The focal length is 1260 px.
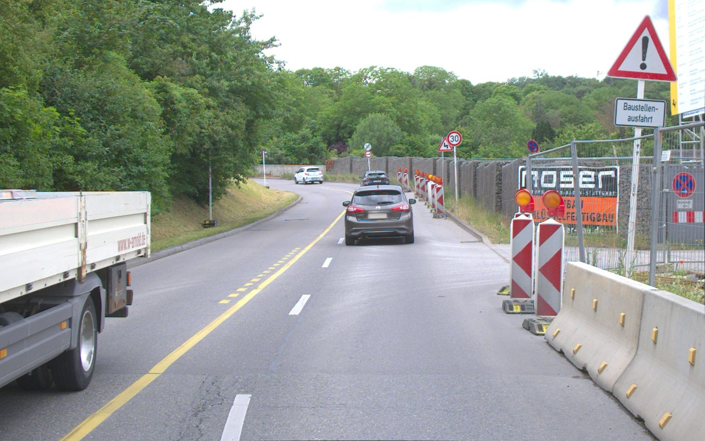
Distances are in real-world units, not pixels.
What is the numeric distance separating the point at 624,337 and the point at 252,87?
3858 cm

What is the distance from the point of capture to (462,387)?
1001 cm

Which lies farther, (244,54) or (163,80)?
(244,54)

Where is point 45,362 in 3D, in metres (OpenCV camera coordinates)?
(-2.00, 0.96, 8.28)

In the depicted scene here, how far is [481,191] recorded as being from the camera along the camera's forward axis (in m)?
51.0

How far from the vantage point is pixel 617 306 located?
10.7 metres

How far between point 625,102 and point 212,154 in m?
29.3

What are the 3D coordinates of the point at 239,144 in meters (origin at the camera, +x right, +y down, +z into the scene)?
(-3.86, -2.48, 44.17)

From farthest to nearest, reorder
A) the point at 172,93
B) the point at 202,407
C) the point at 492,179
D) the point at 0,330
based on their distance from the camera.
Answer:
the point at 492,179, the point at 172,93, the point at 202,407, the point at 0,330

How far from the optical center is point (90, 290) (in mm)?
9732

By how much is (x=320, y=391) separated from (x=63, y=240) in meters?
2.55

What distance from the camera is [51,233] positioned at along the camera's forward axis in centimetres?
797

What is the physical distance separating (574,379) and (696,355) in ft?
9.13

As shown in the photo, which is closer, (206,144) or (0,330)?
(0,330)

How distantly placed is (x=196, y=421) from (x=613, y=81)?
7.50 metres

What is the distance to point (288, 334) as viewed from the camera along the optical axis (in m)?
13.5

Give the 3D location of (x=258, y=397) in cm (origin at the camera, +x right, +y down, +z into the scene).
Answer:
(-70, 137, 960)

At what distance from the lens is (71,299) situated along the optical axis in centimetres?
957

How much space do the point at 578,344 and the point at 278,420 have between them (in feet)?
13.7

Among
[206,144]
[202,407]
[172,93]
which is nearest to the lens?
[202,407]

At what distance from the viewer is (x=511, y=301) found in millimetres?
17426

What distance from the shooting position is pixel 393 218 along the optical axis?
31355mm

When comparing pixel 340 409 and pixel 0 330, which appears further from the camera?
pixel 340 409
